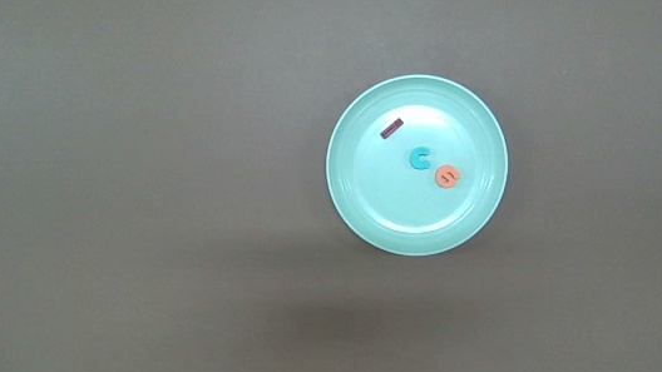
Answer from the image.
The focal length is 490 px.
1. Give your best guess for how wide the blue plate at <408, 209> is. (in cm) Answer in JSON.
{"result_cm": 19.6}
